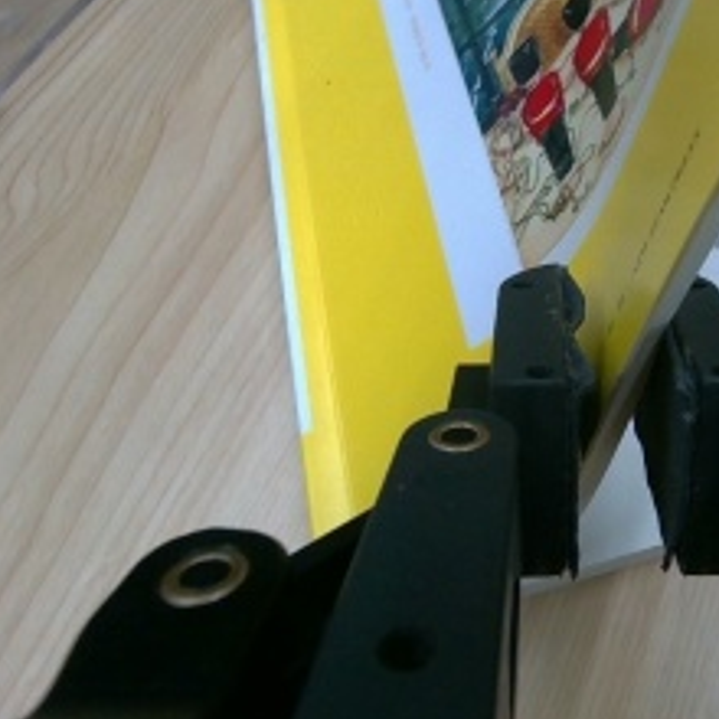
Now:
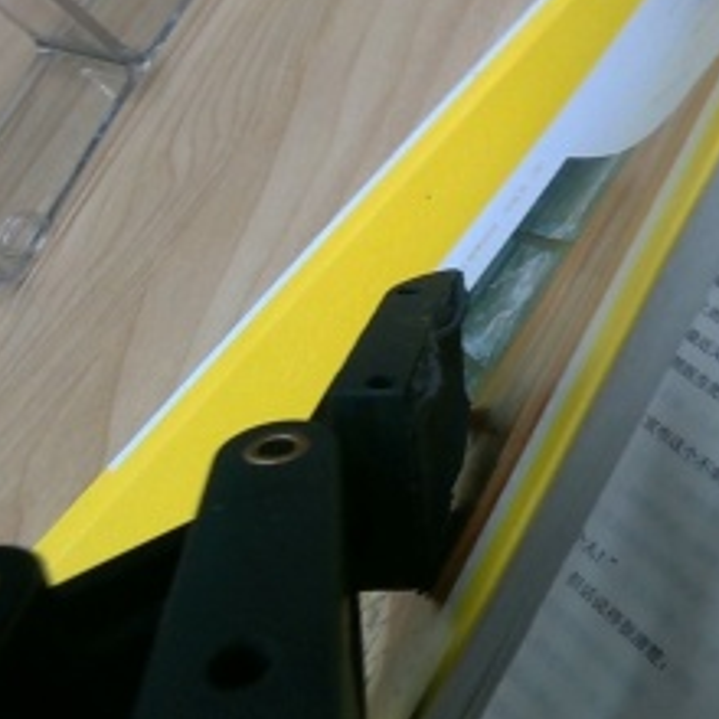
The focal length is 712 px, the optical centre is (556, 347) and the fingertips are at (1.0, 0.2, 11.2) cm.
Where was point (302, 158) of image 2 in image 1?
[166, 194]
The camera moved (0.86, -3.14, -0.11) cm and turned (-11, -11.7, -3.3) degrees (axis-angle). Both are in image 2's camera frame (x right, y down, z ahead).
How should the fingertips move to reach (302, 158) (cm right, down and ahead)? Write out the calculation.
Same point in image 1: (166, 194)
Lens distortion: small
Corrected for the turn = (166, 194) rotated by (11, 11.7, 3.3) degrees = (334, 45)
Shift in y = 45 − 158 = -113 px
Pixels from centre = 45 − 347 = -302 px
Depth = (focal length × move down − pixels from centre × move ahead) ÷ shift = (712 × (-3.14) − (-302) × (-0.11)) ÷ (-113) = (-2235.68 − 33.22) ÷ (-113) = -2268.9 ÷ (-113) = 20.1 cm
Right of the camera = (x − centre x) × depth ÷ focal length = (302 − 556) × 20.1 ÷ 712 = -7.2 cm
Down from the camera = (y − centre y) × depth ÷ focal length = (158 − 347) × 20.1 ÷ 712 = -5.3 cm
From the fingertips = (right, down, depth) − fingertips = (-7.2, -5.3, 20.1) − (1.0, 0.2, 11.2) = (-8.2, -5.5, 8.9) cm
Would the fingertips close on that exact spot? no
